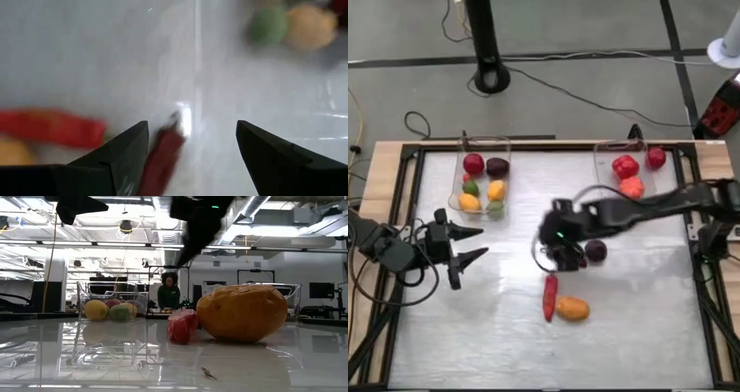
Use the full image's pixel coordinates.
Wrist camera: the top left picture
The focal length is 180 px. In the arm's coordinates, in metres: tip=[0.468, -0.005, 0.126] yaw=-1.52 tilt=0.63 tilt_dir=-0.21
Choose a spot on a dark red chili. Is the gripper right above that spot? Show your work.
Dark red chili: at (162, 158)
Spot straight below the gripper: (171, 135)
Offset right in the picture ≈ -0.009 m
Offset up in the picture ≈ -0.023 m
Picture right, in the arm's axes = (cos(yaw), sin(yaw)) = (cos(-1.52), sin(-1.52)) = (0.051, -0.999)
Picture up, in the arm's axes = (-sin(yaw), cos(yaw)) = (0.999, 0.051)
Move = offset right × picture right + offset up × picture up = -0.009 × (0.051, -0.999) + (-0.023) × (0.999, 0.051) = (-0.023, 0.008) m
Target = tip + move = (0.468, -0.005) + (-0.023, 0.008) = (0.445, 0.003) m
Distance to move = √((-0.023)² + 0.008²) = 0.024 m
Lined up (within 0.02 m)? 0.024 ≥ 0.02, so no
